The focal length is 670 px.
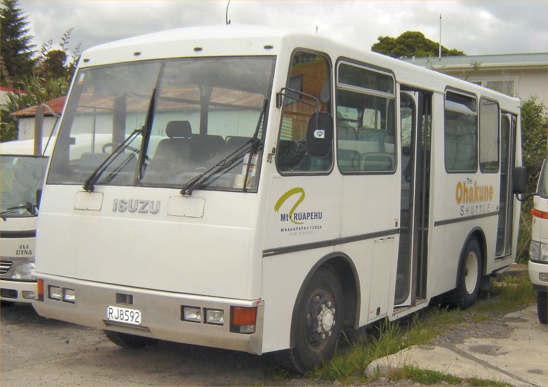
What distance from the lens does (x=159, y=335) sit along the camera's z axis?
17.4 feet

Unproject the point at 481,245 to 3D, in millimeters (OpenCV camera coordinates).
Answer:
(3055, 767, 9859)

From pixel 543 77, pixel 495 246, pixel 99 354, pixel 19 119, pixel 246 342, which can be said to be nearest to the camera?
pixel 246 342

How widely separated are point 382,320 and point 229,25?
13.2 feet

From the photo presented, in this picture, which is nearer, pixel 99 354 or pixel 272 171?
pixel 272 171

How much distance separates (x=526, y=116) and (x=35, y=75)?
52.7 feet

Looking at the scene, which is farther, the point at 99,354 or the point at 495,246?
the point at 495,246

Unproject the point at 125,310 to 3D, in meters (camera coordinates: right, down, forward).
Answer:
(-1.21, 0.95, 5.41)

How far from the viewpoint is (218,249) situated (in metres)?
5.09

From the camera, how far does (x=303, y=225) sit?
5.63 m

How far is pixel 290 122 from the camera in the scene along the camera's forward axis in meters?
5.49

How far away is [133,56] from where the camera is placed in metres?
5.99

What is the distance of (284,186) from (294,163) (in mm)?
262

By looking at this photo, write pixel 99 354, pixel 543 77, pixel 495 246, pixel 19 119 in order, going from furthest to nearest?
pixel 543 77 > pixel 19 119 > pixel 495 246 > pixel 99 354

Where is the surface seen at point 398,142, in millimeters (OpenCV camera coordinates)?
(1340, -554, 7211)

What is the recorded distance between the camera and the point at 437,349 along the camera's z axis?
6.38 metres

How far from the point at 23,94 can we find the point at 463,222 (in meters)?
17.0

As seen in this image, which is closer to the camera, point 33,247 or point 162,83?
point 162,83

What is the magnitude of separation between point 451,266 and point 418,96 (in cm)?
235

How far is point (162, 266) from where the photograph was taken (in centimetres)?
529

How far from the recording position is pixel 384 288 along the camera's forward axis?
23.0 feet

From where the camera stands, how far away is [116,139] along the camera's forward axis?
5.95 m

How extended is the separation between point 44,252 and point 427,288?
452 centimetres
